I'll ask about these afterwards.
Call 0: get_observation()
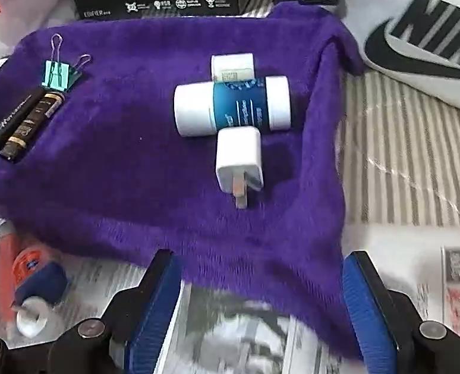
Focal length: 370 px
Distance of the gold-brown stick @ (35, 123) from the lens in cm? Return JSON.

{"estimate_cm": 28.5}

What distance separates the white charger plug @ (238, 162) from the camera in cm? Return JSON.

{"estimate_cm": 20.4}

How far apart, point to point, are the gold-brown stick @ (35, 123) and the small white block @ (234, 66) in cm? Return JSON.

{"estimate_cm": 18.0}

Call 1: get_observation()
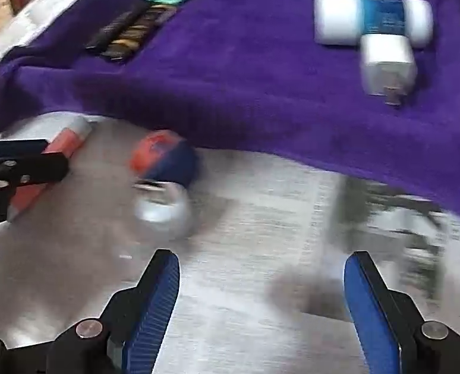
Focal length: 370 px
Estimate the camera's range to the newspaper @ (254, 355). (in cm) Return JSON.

{"estimate_cm": 14.5}

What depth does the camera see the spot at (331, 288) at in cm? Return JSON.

{"estimate_cm": 15.5}

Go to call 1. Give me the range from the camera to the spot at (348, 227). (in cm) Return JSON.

{"estimate_cm": 16.9}

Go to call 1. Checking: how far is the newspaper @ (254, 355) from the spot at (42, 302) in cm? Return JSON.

{"estimate_cm": 11.6}

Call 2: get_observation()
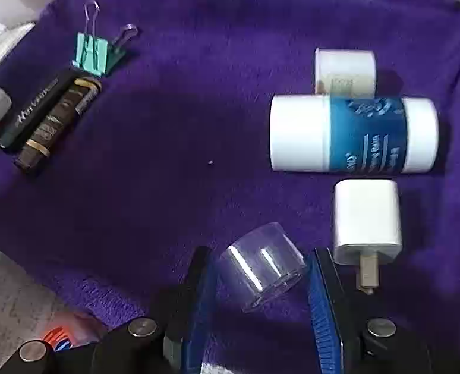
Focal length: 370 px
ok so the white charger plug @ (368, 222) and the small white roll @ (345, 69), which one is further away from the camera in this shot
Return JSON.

{"estimate": "small white roll"}

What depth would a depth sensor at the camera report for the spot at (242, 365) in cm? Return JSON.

{"estimate_cm": 13.7}

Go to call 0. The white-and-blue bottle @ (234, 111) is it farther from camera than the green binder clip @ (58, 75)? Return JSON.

{"estimate": false}

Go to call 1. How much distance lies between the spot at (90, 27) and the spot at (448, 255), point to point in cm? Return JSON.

{"estimate_cm": 33.6}

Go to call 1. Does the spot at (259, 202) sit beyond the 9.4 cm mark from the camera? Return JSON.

{"estimate": true}

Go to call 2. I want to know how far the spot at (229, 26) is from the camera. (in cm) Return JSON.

{"estimate_cm": 23.6}

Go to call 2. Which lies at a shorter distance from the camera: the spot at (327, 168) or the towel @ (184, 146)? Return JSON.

{"estimate": "spot at (327, 168)"}

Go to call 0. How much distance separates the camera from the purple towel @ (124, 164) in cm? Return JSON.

{"estimate_cm": 25.1}

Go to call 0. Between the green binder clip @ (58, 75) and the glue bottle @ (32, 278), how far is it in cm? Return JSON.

{"estimate_cm": 20.9}

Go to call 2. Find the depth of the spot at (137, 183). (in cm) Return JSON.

{"estimate_cm": 19.5}

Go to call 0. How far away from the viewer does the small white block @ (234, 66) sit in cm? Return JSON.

{"estimate_cm": 25.8}

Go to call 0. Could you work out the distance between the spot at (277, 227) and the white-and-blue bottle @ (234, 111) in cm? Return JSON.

{"estimate_cm": 7.7}

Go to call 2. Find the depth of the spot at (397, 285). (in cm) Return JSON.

{"estimate_cm": 14.2}

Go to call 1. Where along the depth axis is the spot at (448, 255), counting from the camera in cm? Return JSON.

{"estimate_cm": 14.9}

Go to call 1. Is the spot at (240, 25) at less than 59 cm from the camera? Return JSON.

{"estimate": true}

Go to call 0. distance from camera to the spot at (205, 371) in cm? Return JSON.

{"estimate_cm": 16.9}

